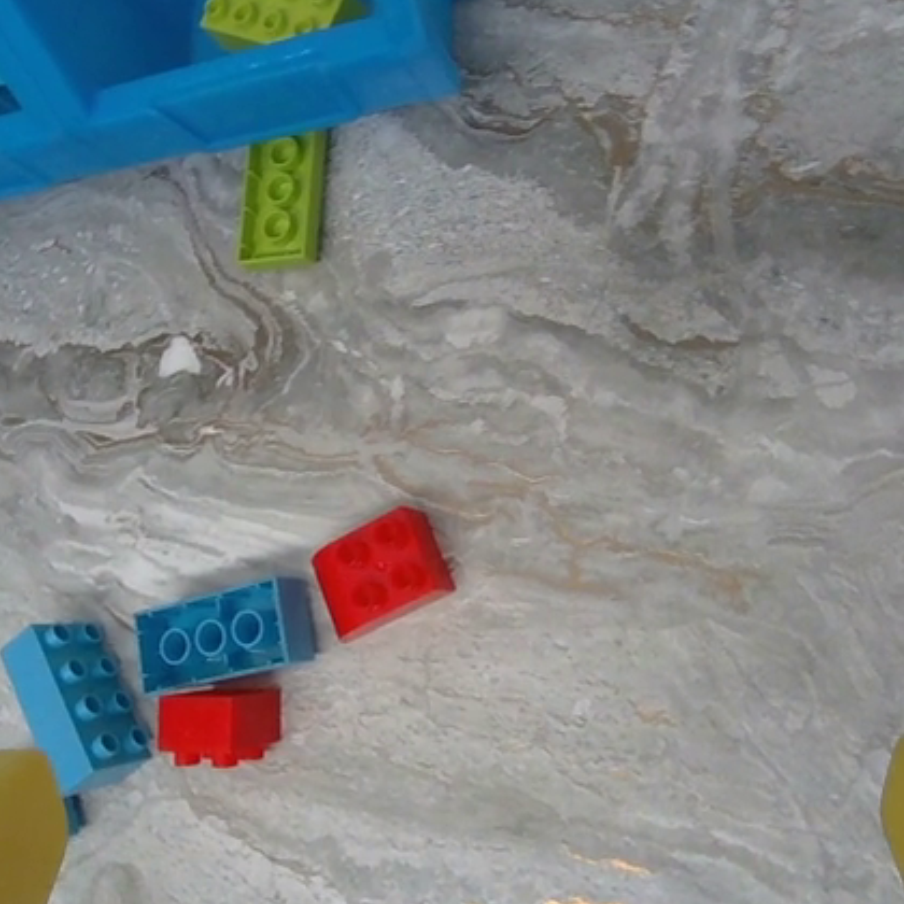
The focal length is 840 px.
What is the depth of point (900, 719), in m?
0.245
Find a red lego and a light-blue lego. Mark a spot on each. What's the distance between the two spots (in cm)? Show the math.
Red lego: at (382, 571), depth ≈ 29.0 cm
Light-blue lego: at (252, 629), depth ≈ 30.8 cm
Offset across the image ≈ 5.5 cm
Depth offset = 30.8 - 29.0 = 1.8 cm
Distance = √(offset across the image² + depth offset²) = √(5.5² + 1.8²) = 5.8 cm
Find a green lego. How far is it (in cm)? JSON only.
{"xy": [285, 171], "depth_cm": 34.3}
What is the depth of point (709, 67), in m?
0.297
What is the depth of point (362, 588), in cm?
29.0
